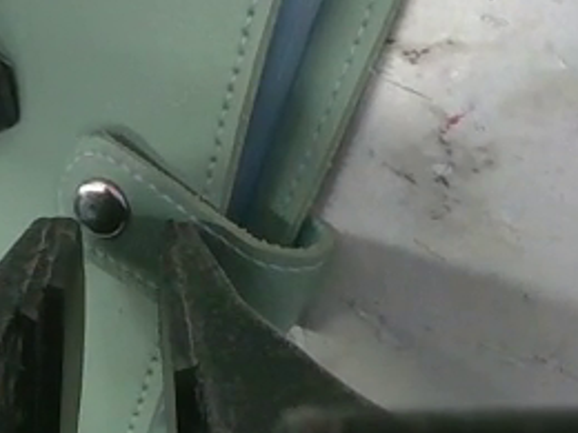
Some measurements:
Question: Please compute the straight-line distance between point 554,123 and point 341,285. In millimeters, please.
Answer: 44

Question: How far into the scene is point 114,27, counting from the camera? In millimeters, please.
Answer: 148

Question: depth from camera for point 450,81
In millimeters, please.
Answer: 139

